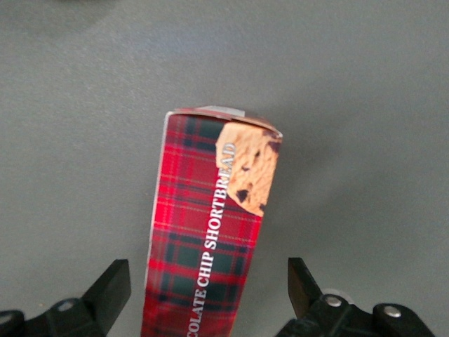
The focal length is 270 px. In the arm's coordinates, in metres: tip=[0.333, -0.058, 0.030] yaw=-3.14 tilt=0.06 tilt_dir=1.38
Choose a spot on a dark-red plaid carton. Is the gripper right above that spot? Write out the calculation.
Dark-red plaid carton: at (204, 239)
Going straight down, the gripper lands at: (206, 259)
Error right in the image ≈ 0.004 m
Error up in the image ≈ 0.035 m
Image right, in the arm's axes = (cos(yaw), sin(yaw)) = (cos(-3.14), sin(-3.14)) = (-1.000, -0.002)
Image up, in the arm's axes = (-sin(yaw), cos(yaw)) = (0.002, -1.000)
Move = error right × image right + error up × image up = 0.004 × (-1.000, -0.002) + 0.035 × (0.002, -1.000) = (-0.004, -0.035) m
Goal = tip + move = (0.333, -0.058) + (-0.004, -0.035) = (0.329, -0.093) m
Length of the move = √((-0.004)² + (-0.035)²) = 0.035 m
Lined up (within 0.02 m)? 0.035 ≥ 0.02, so no
